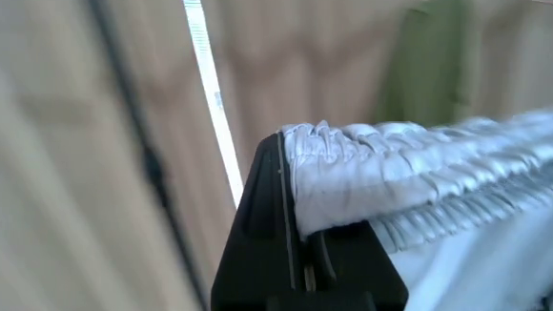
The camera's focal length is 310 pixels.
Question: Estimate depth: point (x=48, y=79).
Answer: 47 centimeters.

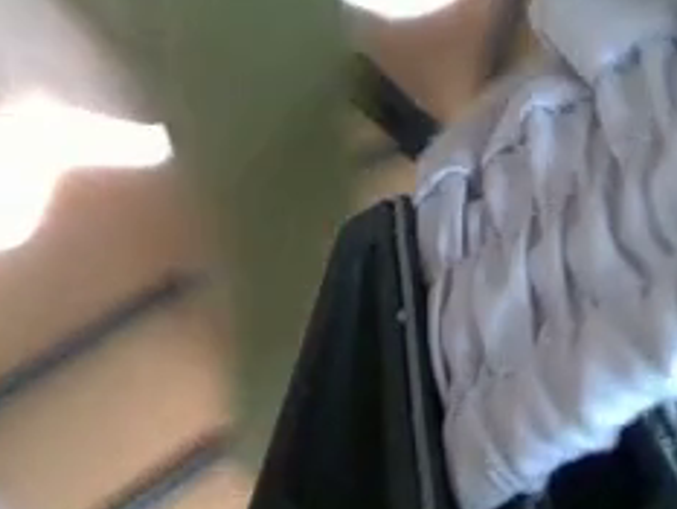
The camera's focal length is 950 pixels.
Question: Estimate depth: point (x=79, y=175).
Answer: 64 centimeters.

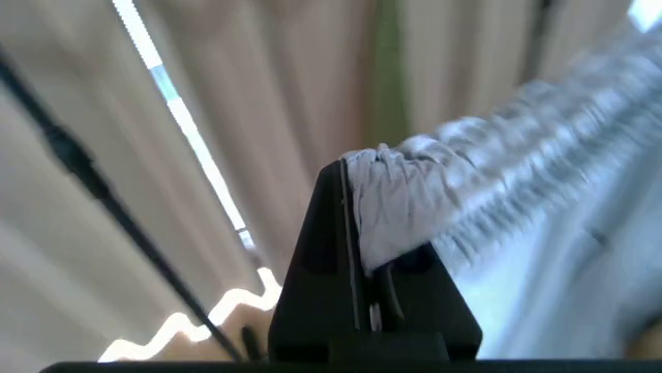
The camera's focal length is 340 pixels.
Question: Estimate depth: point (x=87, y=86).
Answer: 49 centimeters.

